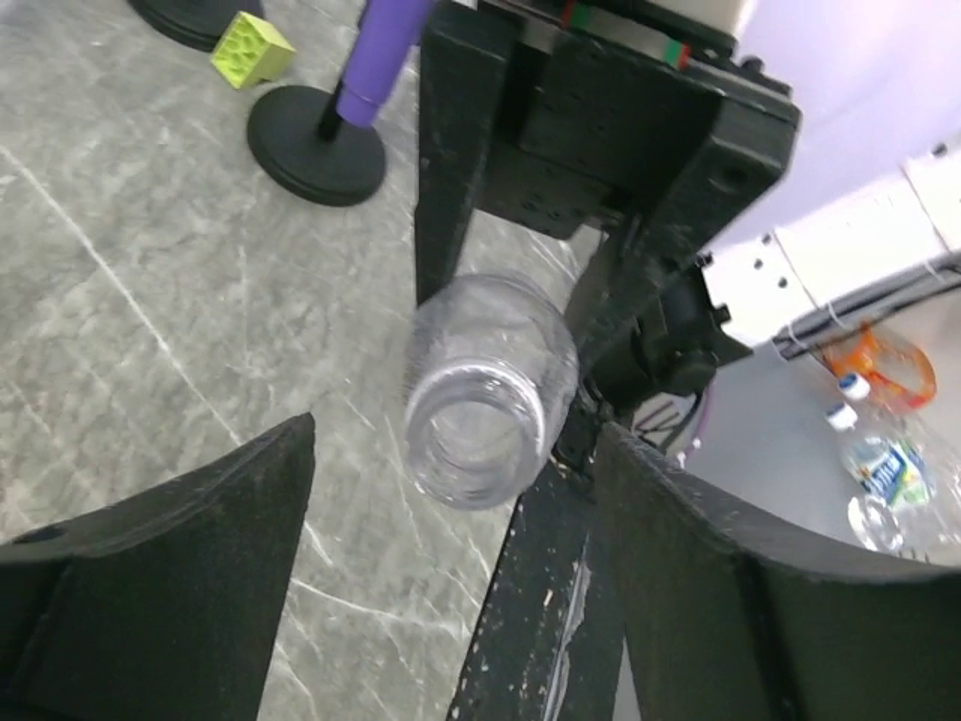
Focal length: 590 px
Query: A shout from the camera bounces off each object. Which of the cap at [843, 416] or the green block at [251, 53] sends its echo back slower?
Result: the cap
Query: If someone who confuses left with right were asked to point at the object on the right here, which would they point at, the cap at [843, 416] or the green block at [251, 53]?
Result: the green block
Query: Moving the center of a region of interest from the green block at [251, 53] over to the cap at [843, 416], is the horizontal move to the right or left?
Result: right
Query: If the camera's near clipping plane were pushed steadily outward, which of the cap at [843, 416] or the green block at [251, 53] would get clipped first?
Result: the green block
